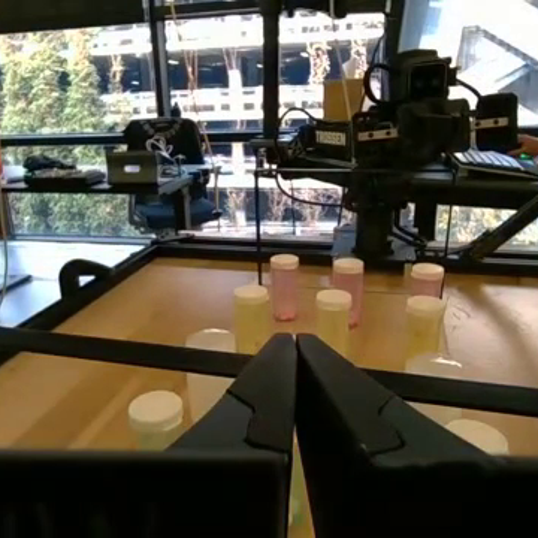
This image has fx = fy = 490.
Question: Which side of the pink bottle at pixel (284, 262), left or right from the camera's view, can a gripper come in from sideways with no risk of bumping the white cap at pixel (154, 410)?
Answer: right

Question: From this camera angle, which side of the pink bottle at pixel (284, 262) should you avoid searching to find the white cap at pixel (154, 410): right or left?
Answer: right

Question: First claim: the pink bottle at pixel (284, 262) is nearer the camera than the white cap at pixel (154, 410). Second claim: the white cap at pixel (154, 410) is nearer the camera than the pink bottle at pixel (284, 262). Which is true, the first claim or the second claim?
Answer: the second claim

